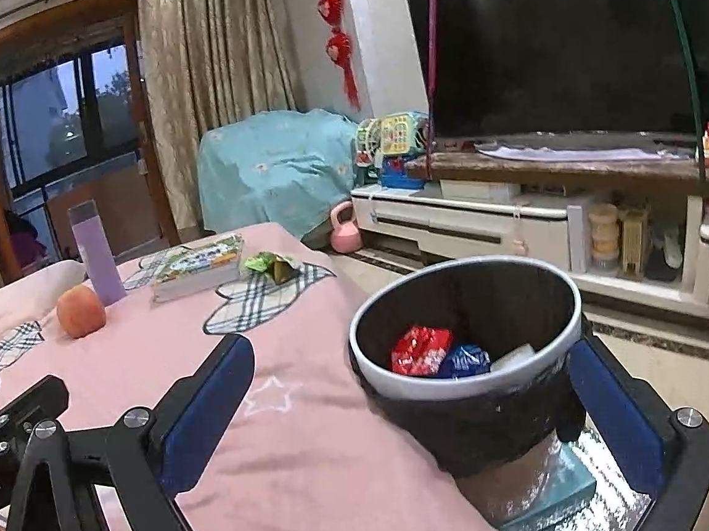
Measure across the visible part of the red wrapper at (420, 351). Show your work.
Physical size ~ 5.3 cm
Edges: (393, 348), (446, 354)
Apparent size = sqrt((446 - 393)**2 + (354 - 348)**2) = 53 px
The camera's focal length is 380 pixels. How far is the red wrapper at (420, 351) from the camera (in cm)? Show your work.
Distance from the camera = focal length * physical size / apparent size = 380 * 5.3 / 53 = 38.0 cm
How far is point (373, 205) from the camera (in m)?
1.77
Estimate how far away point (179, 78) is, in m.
2.06
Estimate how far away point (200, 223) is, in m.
2.32
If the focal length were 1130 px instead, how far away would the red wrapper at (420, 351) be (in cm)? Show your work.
Distance from the camera = focal length * physical size / apparent size = 1130 * 5.3 / 53 = 113.0 cm
